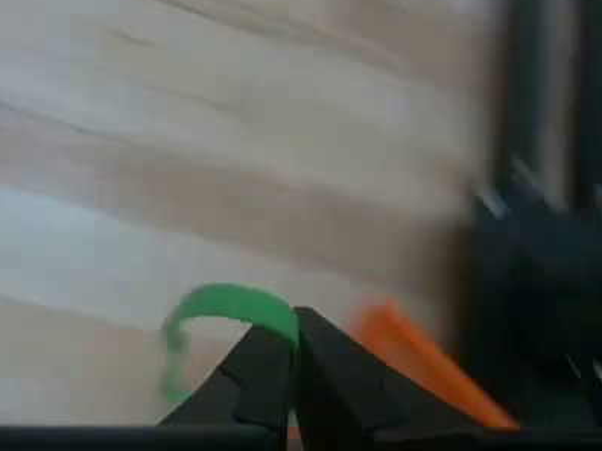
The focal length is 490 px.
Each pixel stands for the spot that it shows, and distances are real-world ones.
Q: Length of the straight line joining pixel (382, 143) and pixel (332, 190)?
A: 0.040 metres or so.
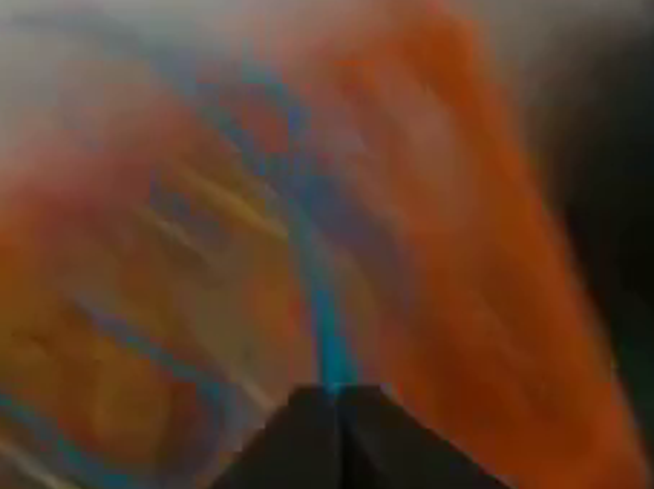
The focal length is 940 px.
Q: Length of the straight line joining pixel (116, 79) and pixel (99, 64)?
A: 0.005 metres or so.
